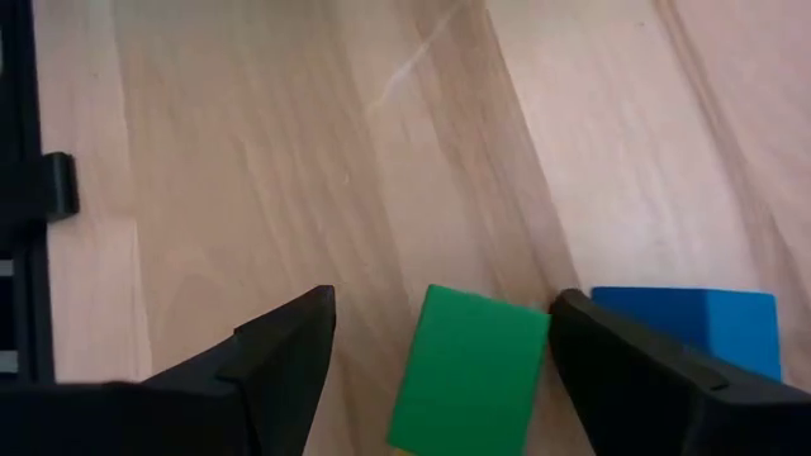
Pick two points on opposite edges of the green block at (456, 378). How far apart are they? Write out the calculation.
True size ~ 2.8 cm
Endpoints: (406, 367), (533, 396)
Size in the image = sqrt((533 - 406)**2 + (396 - 367)**2) = 130 px
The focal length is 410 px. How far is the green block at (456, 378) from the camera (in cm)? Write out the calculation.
Distance = focal length * true size / size in the image = 410 * 2.8 / 130 = 8.8 cm
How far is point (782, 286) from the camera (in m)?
0.095
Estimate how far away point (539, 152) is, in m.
0.113
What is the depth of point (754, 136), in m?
0.101
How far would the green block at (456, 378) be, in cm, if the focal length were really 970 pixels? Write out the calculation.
Distance = focal length * true size / size in the image = 970 * 2.8 / 130 = 20.9 cm
